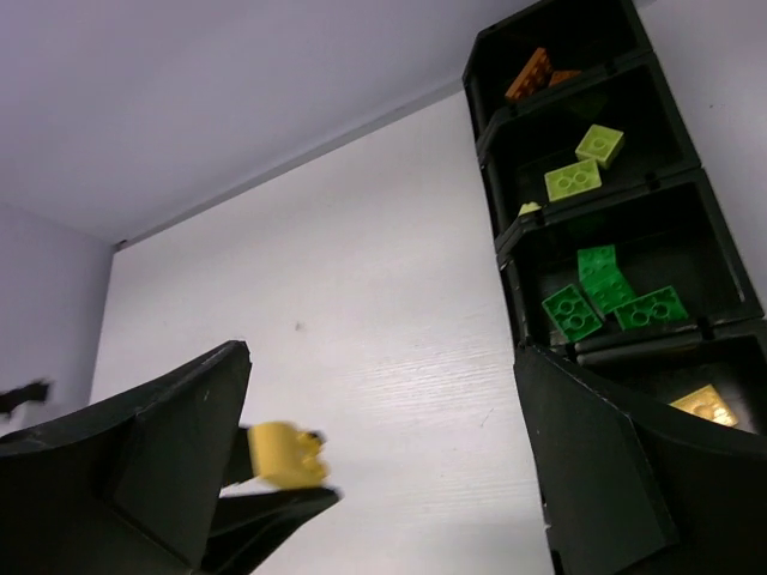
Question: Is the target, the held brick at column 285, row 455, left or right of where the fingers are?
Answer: left

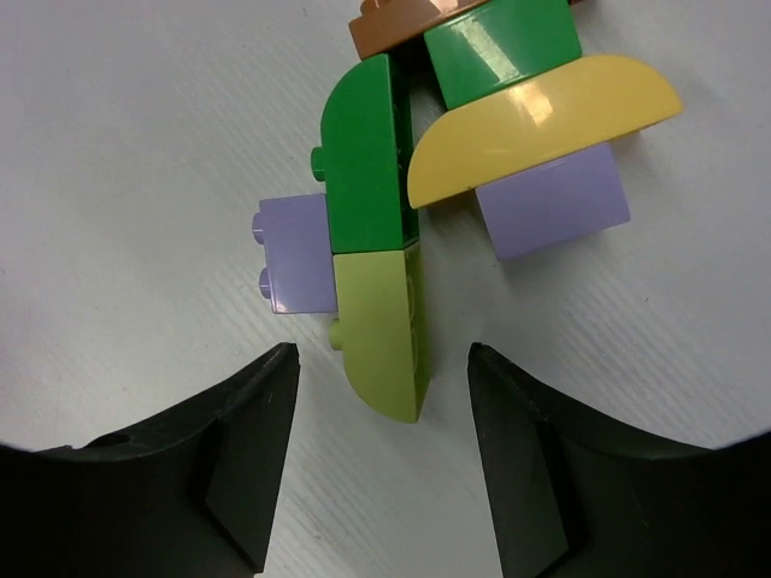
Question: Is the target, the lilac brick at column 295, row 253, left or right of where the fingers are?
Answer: left

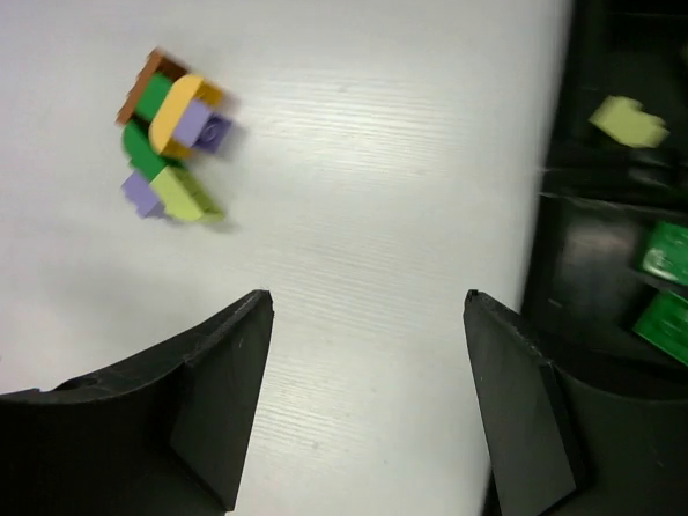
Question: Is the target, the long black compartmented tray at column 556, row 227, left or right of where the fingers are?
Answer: right

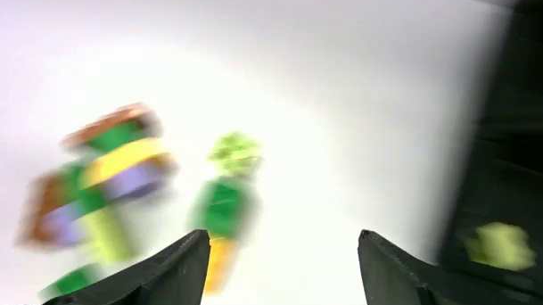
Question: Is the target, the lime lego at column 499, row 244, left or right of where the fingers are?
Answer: right

